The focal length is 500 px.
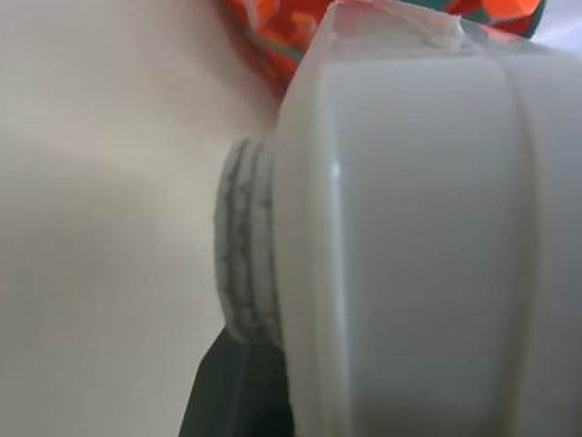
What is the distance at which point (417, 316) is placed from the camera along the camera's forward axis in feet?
0.16

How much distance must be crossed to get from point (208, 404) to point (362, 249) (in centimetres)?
3.0

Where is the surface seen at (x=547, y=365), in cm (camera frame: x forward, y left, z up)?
(5.0, -2.7, -1.6)

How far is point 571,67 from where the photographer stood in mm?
57

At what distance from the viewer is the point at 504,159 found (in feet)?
0.17

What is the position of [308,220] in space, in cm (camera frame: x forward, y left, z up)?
(5.2, -0.2, 0.0)

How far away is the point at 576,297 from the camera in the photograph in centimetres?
4.9

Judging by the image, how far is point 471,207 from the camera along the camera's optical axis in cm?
5.1

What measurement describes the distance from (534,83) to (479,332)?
29 mm

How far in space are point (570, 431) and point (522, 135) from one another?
0.109ft

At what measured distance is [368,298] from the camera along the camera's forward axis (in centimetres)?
5.0

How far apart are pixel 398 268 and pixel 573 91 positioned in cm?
2.9

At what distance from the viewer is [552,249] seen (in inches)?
1.92

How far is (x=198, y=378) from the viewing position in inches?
2.73

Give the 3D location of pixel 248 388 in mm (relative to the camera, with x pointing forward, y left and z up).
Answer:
(63, 5, -21)

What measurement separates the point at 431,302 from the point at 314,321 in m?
0.01

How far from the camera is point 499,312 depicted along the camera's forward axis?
0.05m

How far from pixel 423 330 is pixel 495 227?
0.01m
